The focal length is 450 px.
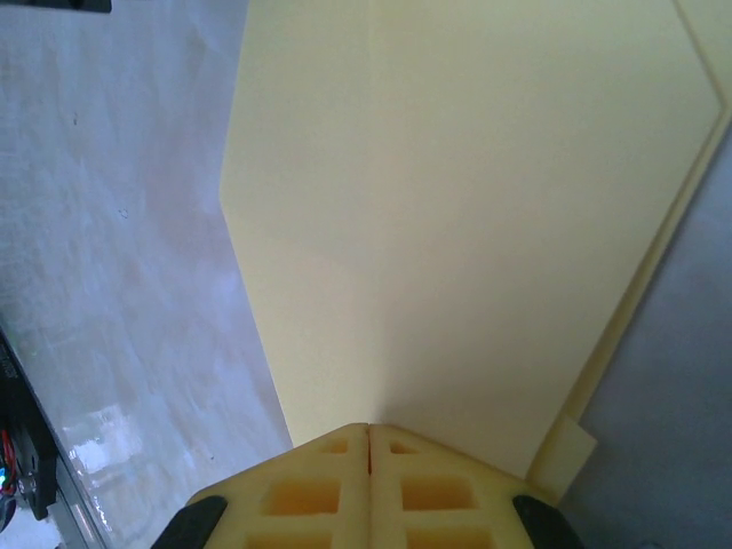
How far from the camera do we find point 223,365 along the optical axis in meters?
0.133

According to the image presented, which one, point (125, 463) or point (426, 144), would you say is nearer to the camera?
point (426, 144)

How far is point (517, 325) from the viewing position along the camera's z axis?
0.072 meters

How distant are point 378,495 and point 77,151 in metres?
0.198

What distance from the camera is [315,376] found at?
10.6 cm

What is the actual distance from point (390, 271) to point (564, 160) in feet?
0.120

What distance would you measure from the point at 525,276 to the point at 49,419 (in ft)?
1.068

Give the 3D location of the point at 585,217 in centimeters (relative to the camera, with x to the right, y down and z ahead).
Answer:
(3.1, -0.9, 6.3)

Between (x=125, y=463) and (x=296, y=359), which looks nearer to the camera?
(x=296, y=359)

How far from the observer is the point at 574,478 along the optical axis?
0.069 metres

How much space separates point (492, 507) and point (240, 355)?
84mm

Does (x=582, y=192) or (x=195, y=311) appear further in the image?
(x=195, y=311)

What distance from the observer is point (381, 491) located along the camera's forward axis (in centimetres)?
6.5

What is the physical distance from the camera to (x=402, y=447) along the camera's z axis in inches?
3.18

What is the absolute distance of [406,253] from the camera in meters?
0.084

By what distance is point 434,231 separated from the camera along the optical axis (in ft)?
0.261

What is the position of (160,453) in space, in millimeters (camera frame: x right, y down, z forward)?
(-79, 67, 172)

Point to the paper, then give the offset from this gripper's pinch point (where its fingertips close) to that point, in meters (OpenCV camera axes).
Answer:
[458,206], offset (0.015, -0.048, -0.018)
